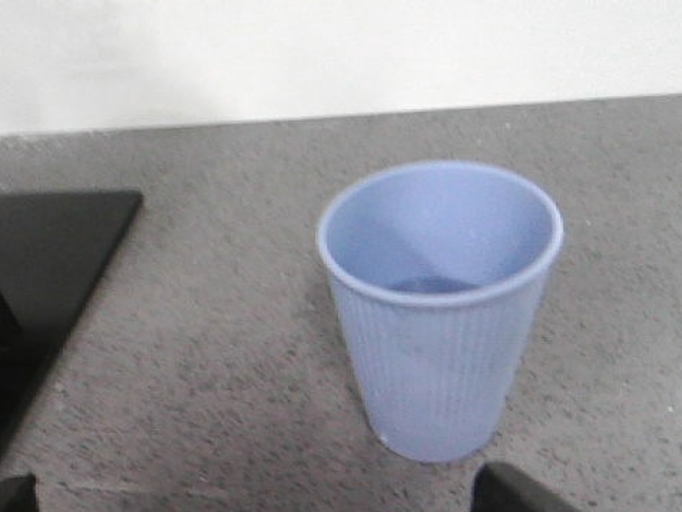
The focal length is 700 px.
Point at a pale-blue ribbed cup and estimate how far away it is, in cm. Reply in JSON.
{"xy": [440, 250], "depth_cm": 28.8}
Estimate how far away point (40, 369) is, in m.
0.37
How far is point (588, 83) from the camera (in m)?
0.47
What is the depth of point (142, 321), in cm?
39.4
